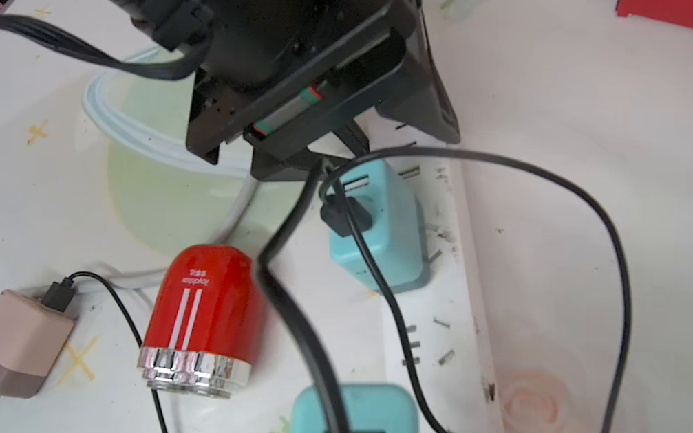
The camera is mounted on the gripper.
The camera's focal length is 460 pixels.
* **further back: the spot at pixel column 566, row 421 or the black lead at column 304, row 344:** spot at pixel column 566, row 421
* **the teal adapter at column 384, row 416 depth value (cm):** 8.6
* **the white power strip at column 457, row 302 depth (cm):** 19.3
